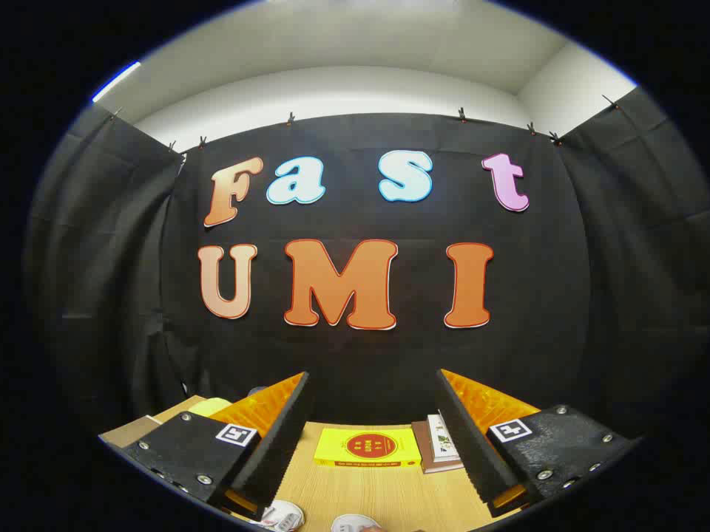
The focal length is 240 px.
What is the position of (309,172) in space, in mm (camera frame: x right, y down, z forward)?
(-180, -415, 866)

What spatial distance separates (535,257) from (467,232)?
0.280 meters

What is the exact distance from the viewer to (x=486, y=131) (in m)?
0.789

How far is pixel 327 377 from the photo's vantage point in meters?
0.734

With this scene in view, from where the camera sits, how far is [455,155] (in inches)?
31.00

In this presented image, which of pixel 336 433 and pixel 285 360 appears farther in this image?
pixel 285 360

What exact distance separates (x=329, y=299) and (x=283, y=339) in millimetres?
237

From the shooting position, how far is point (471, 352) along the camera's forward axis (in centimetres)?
67.7

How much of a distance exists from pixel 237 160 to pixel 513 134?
4.221 feet

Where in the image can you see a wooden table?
(372, 491)

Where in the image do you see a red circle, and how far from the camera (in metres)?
[370,448], 0.443 metres

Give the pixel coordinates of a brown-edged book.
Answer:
(424, 451)

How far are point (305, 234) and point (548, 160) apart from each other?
3.638 ft

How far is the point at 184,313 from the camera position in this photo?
2.954ft

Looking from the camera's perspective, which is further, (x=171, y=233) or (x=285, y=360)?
(x=171, y=233)

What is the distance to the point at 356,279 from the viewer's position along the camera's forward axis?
761 mm

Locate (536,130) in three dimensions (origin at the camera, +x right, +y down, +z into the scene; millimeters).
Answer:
(876, -799, 755)

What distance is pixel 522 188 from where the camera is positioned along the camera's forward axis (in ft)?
2.395

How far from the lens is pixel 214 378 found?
0.838 meters

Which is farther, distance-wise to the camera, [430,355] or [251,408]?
[430,355]
